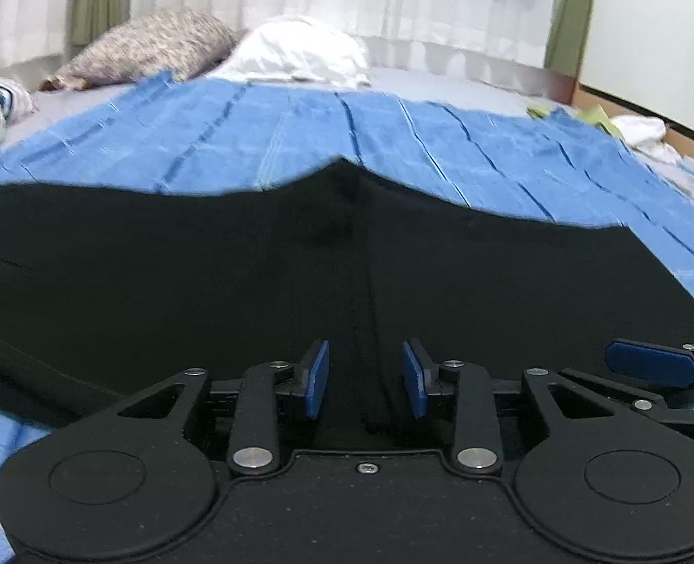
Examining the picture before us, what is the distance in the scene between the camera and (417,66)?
1555 millimetres

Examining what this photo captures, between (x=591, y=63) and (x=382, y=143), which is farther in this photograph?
(x=591, y=63)

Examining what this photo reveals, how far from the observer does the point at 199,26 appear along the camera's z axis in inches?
40.63

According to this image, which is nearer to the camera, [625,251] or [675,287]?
[675,287]

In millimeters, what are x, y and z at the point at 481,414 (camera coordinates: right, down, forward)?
(28, 29, 74)

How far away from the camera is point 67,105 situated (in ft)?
2.306

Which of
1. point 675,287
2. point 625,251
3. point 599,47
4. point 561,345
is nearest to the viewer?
point 561,345

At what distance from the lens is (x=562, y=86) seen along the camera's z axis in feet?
4.868

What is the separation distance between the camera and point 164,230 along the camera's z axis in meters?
0.241

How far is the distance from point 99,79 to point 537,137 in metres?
1.176

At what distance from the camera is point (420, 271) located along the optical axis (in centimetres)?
25.0

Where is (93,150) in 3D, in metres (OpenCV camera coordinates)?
(-0.343, -0.166, 0.407)

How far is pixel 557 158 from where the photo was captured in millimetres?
581

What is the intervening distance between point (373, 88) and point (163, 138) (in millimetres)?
714

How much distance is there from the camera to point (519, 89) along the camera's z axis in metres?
1.596

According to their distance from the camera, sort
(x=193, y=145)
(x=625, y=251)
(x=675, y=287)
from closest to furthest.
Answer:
(x=675, y=287)
(x=625, y=251)
(x=193, y=145)

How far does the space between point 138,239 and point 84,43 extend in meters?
1.684

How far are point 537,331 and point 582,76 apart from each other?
1.715 metres

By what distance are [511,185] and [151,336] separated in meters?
0.427

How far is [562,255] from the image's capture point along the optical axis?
11.40 inches

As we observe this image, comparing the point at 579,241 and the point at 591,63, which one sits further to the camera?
the point at 591,63

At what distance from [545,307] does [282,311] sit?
0.171 m

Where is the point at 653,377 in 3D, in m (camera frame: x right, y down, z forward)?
(0.156, 0.054, 0.146)
